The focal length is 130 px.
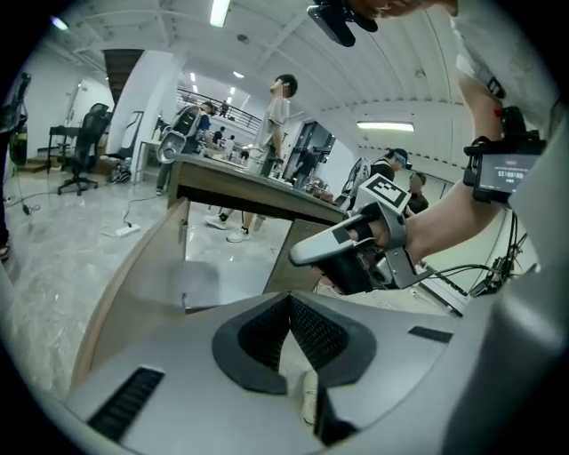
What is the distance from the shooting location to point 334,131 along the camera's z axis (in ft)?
10.71

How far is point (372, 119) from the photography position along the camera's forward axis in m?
2.18

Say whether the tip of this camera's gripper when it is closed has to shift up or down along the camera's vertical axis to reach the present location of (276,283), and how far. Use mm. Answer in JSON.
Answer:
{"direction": "down", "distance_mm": 223}

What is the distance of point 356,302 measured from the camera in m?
1.17

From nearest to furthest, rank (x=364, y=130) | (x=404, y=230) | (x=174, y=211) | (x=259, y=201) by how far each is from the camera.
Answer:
(x=404, y=230)
(x=174, y=211)
(x=259, y=201)
(x=364, y=130)

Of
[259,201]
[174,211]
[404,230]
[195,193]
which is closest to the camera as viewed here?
[404,230]

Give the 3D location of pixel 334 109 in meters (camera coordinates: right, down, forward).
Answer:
(1.155, -2.794, 2.526)

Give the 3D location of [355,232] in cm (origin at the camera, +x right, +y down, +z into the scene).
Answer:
(8.0, 0.8, 14.6)

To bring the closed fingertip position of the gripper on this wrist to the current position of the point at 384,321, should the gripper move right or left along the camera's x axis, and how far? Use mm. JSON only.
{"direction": "right", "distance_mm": 42}

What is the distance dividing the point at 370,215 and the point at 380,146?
4619 mm

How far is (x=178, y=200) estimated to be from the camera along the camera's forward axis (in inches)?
10.39

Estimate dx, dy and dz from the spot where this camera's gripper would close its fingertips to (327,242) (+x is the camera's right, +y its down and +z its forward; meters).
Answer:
(0.037, -0.036, 0.032)

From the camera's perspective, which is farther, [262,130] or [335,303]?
[262,130]

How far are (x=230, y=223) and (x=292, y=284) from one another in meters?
1.40

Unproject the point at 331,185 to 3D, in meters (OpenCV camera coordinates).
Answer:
(1.613, -1.471, 4.622)

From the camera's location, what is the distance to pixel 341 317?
6.2 cm

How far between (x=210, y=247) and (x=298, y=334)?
4.269ft

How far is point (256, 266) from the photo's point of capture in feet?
2.79

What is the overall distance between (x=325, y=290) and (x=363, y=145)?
176.54 inches

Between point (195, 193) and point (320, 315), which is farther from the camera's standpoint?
point (195, 193)

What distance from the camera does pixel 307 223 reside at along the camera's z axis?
1.739ft

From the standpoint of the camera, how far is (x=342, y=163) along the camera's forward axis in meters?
4.32

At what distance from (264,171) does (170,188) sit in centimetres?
58.4

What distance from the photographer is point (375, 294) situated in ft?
4.61

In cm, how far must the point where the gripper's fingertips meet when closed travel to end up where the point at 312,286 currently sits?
80.0
